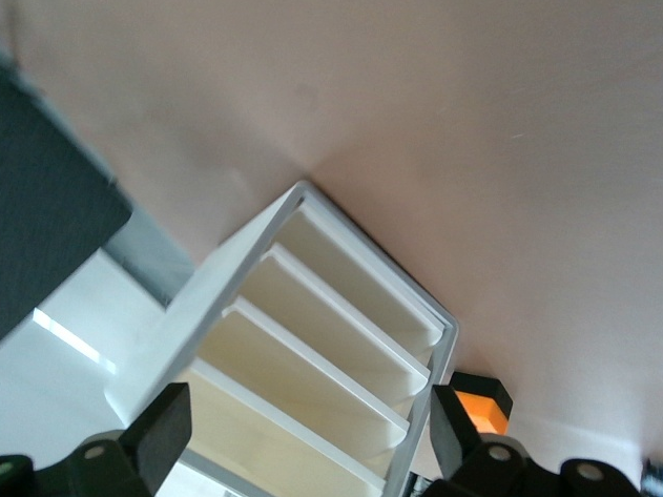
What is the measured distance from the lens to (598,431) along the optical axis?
55.8cm

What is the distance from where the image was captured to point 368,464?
1.442ft

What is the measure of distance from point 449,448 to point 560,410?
55.6 cm

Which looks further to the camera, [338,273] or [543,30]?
[338,273]

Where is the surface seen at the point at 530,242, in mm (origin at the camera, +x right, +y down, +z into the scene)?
(181, -6, 367)

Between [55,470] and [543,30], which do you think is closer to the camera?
[55,470]

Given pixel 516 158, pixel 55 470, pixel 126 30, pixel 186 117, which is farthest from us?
pixel 186 117

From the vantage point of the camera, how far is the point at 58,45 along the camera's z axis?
0.498 metres

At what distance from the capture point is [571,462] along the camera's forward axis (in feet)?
0.327

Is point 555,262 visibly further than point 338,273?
No

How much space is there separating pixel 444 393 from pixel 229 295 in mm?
274

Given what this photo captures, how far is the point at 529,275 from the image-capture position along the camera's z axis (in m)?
0.400

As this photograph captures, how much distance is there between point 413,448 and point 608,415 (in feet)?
0.909

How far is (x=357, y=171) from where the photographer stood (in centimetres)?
41.0

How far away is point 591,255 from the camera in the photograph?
1.131 feet

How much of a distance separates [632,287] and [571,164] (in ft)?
0.459

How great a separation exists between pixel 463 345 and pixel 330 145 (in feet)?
1.128

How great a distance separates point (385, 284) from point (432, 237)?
9.1 cm

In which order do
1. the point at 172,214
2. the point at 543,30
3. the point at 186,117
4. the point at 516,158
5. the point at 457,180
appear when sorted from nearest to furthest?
the point at 543,30 → the point at 516,158 → the point at 457,180 → the point at 186,117 → the point at 172,214

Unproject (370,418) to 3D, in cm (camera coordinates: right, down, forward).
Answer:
(4.3, 19.0, 45.2)

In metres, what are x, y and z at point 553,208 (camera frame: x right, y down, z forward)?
(0.181, -0.033, 0.329)

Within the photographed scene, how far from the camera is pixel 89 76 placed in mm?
514

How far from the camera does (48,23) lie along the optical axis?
0.474m
